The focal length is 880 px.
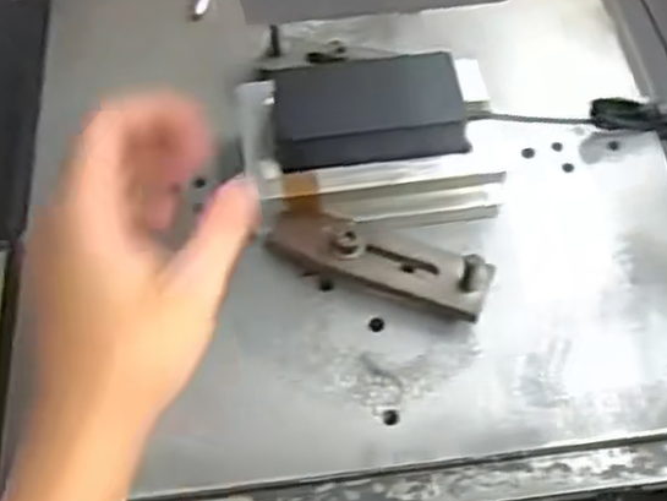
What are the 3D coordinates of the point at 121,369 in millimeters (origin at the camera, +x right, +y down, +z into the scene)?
(-76, 43, 319)

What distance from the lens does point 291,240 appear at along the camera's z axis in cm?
44.6

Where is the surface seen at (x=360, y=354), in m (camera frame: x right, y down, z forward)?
(0.013, 0.051, 0.429)

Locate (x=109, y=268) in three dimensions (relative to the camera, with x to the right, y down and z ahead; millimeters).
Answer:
(-81, 7, 323)

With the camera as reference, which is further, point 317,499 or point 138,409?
point 317,499

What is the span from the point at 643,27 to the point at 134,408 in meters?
0.52

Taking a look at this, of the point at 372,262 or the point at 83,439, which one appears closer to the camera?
the point at 83,439

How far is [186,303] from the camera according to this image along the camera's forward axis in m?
0.33

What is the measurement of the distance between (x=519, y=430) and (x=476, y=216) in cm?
12.0

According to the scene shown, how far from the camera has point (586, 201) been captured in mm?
474

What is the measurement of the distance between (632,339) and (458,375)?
0.09 m

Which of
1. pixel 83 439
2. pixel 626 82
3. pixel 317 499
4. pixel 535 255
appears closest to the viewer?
pixel 83 439

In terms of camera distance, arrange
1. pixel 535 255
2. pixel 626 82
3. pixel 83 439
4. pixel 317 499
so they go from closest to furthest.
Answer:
1. pixel 83 439
2. pixel 317 499
3. pixel 535 255
4. pixel 626 82

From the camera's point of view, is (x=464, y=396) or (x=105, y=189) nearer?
(x=105, y=189)

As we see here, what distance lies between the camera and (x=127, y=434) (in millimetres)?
321

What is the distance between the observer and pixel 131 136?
0.35 metres

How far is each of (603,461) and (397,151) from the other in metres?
0.18

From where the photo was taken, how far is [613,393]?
1.349ft

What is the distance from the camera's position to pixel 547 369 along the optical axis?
0.42 metres

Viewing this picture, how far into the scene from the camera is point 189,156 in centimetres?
37.9

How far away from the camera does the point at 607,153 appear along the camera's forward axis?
494mm

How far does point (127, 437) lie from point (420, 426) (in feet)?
0.48

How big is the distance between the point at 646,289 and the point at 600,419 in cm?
8.0
